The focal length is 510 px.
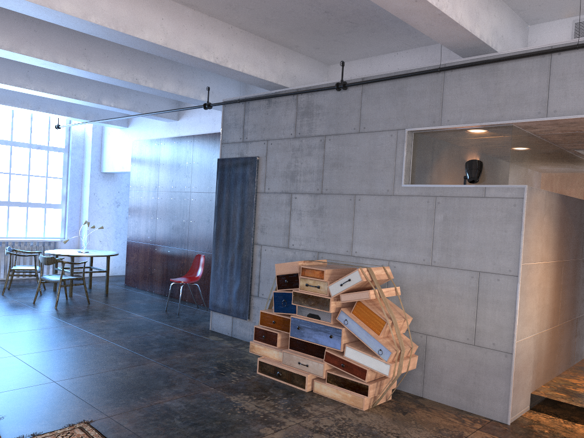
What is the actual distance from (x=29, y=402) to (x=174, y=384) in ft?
4.13

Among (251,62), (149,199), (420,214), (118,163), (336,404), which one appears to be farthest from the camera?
(118,163)

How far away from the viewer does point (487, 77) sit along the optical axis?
471 cm

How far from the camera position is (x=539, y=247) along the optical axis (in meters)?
4.84

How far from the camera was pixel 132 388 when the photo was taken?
15.9ft

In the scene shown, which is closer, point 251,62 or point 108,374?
point 108,374

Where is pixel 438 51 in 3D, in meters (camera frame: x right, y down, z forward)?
(1.53, -2.20, 6.22)

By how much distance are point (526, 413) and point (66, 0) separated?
5764 mm

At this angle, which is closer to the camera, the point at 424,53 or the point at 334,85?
the point at 334,85

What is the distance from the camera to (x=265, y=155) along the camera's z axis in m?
6.70

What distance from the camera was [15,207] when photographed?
1118cm

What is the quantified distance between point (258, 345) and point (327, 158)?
2.30 meters

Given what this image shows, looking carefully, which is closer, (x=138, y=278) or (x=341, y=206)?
(x=341, y=206)

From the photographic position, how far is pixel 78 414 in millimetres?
4184

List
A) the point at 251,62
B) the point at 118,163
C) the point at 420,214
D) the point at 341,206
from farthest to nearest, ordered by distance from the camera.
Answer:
the point at 118,163 → the point at 251,62 → the point at 341,206 → the point at 420,214

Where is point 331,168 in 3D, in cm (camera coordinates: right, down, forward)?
(21, -72, 594)

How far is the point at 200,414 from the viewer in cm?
433

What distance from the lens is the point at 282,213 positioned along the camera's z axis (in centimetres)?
648

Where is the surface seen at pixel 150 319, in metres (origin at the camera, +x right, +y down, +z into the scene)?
(-2.53, 1.39, 7.85)

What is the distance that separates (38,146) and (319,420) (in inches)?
398

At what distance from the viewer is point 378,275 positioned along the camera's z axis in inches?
192

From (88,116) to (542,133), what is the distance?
9.02m

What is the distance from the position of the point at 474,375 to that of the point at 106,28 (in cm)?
487
